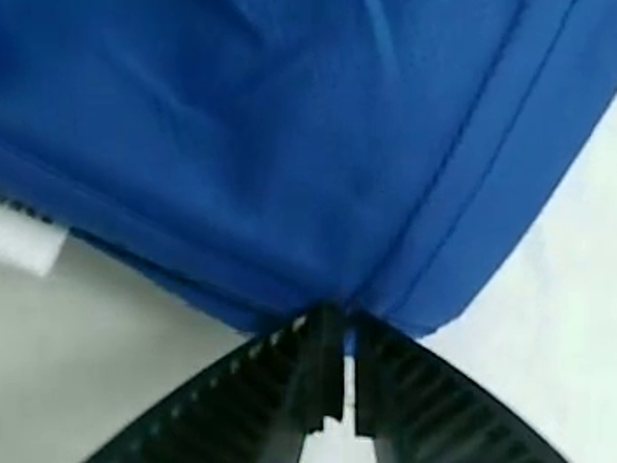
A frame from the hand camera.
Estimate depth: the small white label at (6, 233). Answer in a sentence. Seen from the camera, the small white label at (6, 233) lies at a depth of 0.126 m.
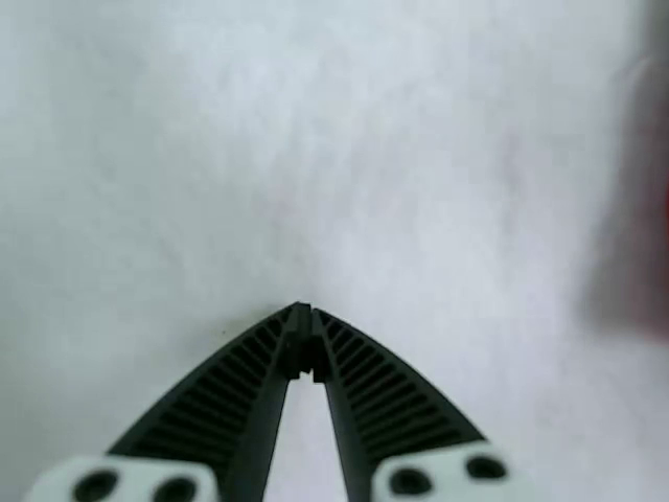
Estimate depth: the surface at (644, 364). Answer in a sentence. Seen from the camera, the surface at (644, 364) lies at a depth of 0.132 m.
